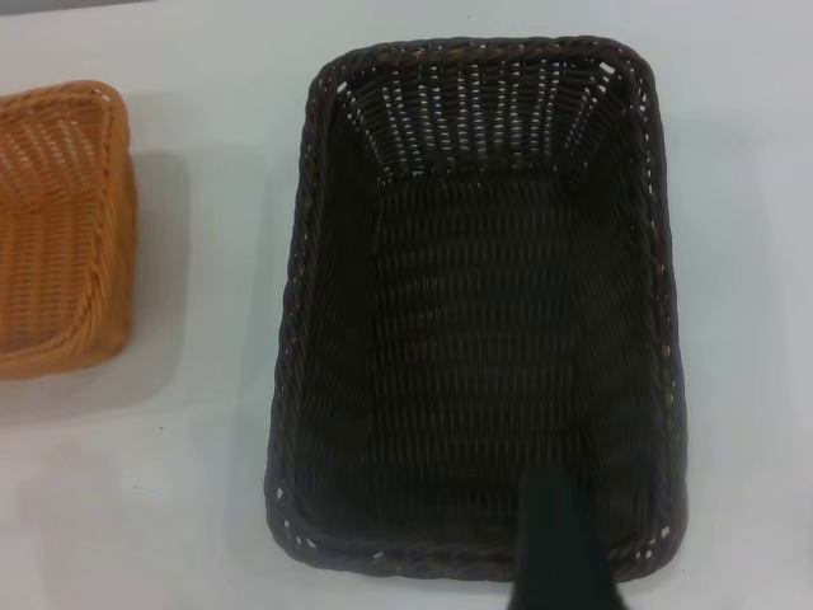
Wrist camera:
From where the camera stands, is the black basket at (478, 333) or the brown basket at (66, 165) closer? Checking the black basket at (478, 333) against the brown basket at (66, 165), the one with less depth is the black basket.
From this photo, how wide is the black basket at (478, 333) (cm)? From the image, the width of the black basket at (478, 333) is estimated at 20.0 cm.
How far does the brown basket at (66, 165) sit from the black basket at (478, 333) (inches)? The segment joining the black basket at (478, 333) and the brown basket at (66, 165) has a length of 12.8 in.
